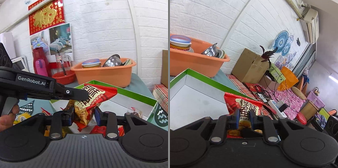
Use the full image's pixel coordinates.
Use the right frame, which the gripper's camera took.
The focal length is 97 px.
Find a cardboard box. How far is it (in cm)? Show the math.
Pixel: (250, 66)
Opposite edges: (242, 82), (258, 54)
Span in pixels = sqrt((258 - 242)^2 + (82 - 54)^2) = 32 px
True span ≈ 24.6 cm
Depth = focal length * true span / span in pixels = 97 * 24.6 / 32 = 74.6 cm
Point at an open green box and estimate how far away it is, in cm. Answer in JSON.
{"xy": [186, 72], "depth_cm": 26.3}
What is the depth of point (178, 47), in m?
0.271
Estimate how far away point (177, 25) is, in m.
0.317
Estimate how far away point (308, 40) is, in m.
1.294
